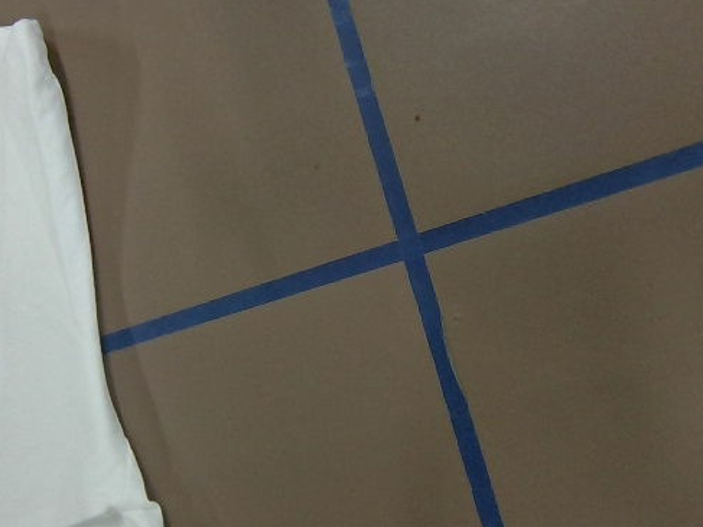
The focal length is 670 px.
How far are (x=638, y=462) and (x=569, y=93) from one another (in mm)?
164

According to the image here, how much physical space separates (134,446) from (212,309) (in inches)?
3.40

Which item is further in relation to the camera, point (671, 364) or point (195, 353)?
point (195, 353)

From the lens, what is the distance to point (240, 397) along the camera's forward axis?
1.122 feet

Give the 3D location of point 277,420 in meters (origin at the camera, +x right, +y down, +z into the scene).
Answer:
(-0.037, 0.078, 0.336)

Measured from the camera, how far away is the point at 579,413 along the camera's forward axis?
29.5 centimetres

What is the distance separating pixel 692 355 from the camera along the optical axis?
281 mm

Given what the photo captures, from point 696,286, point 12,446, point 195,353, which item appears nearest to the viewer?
point 696,286

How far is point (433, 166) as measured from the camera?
12.27 inches

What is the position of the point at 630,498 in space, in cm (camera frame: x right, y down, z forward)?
(12.1, 10.2, 28.9)

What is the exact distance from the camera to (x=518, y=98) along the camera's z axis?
0.300 metres

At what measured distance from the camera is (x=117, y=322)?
1.188 ft

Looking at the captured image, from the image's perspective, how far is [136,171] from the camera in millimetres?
358

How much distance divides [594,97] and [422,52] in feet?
0.267

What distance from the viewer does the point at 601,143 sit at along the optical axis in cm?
29.0

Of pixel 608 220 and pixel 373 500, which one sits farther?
pixel 373 500

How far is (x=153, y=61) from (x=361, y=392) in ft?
0.672

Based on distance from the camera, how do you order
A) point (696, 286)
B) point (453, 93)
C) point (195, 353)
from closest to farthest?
point (696, 286) < point (453, 93) < point (195, 353)

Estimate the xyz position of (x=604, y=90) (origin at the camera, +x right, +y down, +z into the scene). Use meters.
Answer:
(0.111, -0.076, 0.289)

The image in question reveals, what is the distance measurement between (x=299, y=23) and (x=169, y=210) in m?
0.117

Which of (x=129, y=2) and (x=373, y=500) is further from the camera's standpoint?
(x=129, y=2)

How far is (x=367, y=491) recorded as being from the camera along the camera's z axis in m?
0.323

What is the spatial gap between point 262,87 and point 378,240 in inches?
3.90
